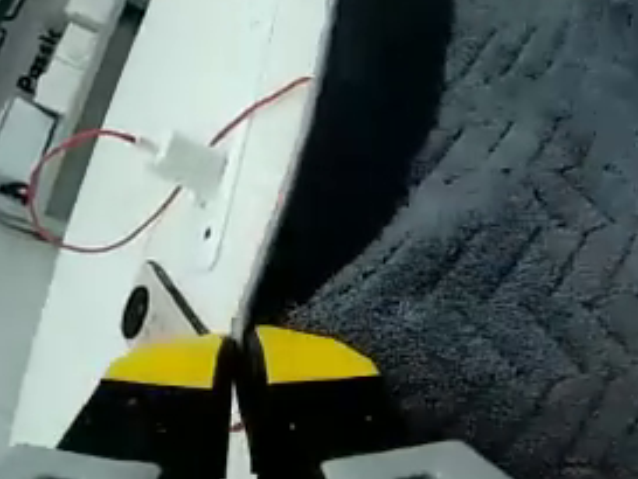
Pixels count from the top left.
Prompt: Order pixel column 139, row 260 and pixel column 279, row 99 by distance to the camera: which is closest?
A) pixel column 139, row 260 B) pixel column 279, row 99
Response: B

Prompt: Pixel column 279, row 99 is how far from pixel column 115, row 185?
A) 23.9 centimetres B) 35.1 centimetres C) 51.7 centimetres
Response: B

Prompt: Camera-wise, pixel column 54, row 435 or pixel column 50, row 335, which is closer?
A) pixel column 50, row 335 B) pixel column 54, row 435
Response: B

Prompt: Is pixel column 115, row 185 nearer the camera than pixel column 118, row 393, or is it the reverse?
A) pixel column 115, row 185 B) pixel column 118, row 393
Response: B

